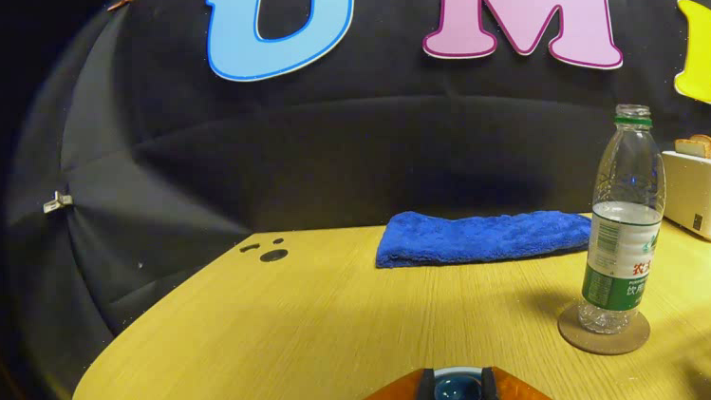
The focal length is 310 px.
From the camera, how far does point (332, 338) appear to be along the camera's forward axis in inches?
10.80

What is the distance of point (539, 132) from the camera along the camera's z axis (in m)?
0.42

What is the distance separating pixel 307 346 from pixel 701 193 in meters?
0.64

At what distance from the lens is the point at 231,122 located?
0.55 metres

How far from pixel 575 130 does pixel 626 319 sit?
380mm

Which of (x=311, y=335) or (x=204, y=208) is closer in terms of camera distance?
(x=311, y=335)

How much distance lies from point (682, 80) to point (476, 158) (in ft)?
1.54

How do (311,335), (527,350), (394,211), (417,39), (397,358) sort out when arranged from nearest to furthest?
1. (527,350)
2. (397,358)
3. (311,335)
4. (417,39)
5. (394,211)

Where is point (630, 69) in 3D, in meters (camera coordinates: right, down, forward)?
(0.430, -0.287, 0.316)

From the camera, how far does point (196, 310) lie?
373 millimetres

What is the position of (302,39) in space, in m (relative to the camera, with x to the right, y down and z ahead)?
(-0.113, -0.305, 0.449)

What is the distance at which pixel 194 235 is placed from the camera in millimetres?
664

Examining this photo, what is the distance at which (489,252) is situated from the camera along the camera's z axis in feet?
1.22

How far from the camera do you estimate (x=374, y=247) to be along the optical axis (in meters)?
0.50

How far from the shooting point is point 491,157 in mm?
463

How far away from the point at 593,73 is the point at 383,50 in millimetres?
346

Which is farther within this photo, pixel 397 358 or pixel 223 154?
pixel 223 154

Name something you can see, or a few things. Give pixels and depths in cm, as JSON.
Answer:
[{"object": "teacup lid", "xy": [457, 393], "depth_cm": 10.0}]
